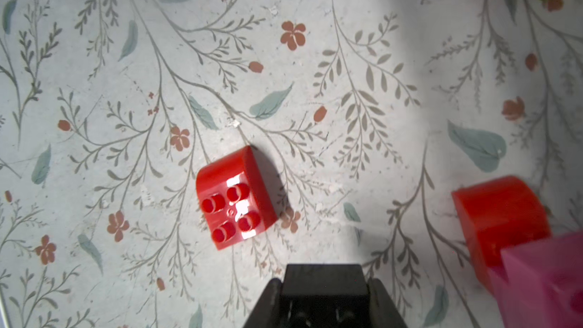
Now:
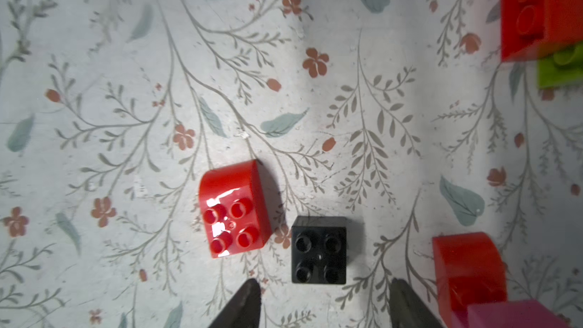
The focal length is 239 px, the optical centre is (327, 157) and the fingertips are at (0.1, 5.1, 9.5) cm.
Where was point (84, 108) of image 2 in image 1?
[90, 130]
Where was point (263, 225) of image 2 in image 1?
[265, 210]
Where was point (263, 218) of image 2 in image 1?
[265, 203]
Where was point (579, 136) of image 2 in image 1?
out of view
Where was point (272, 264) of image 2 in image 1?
[283, 252]
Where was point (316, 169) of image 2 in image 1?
[311, 142]
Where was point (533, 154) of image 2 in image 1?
[552, 74]
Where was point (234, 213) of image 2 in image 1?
[230, 199]
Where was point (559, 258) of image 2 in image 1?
out of view
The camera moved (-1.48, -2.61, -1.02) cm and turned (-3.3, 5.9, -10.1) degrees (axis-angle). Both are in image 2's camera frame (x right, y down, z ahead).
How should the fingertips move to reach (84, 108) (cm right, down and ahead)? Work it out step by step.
In image 1: (90, 130)
Lens distortion: small
Without the rotation = (90, 130) rotated by (3.3, -5.9, 10.1) degrees = (43, 63)
Disparity in y = 63 − 108 = -45 px
Pixels from centre = 63 − 157 = -94 px
Depth = (focal length × move down − pixels from centre × move ahead) / disparity = (239 × (-2.61) − (-94) × (-1.02)) / (-45) = (-623.79 − 95.88) / (-45) = -719.67 / (-45) = 16.0 cm
Right of the camera ≈ -16.3 cm
Down from the camera ≈ -3.1 cm
From the fingertips = (right, down, depth) − fingertips = (-16.3, -3.1, 16.0) − (0.1, 5.1, 9.5) = (-16.4, -8.2, 6.5) cm
If I closed now, would that point be between the fingertips? no
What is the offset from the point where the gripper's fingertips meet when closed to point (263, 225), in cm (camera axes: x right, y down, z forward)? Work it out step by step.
In image 1: (265, 210)
Lens distortion: small
Without the rotation = (265, 210) rotated by (3.3, -5.9, 10.1) degrees = (231, 183)
Disparity in y = 183 − 225 = -42 px
Pixels from centre = 183 − 157 = 26 px
Depth = (focal length × move down − pixels from centre × move ahead) / disparity = (239 × (-2.61) − 26 × (-1.02)) / (-42) = (-623.79 − (-26.52)) / (-42) = -597.27 / (-42) = 14.2 cm
Right of the camera ≈ -3.8 cm
Down from the camera ≈ 3.8 cm
From the fingertips = (right, down, depth) − fingertips = (-3.8, 3.8, 14.2) − (0.1, 5.1, 9.5) = (-3.9, -1.3, 4.7) cm
If I closed now, would that point be between the fingertips? no
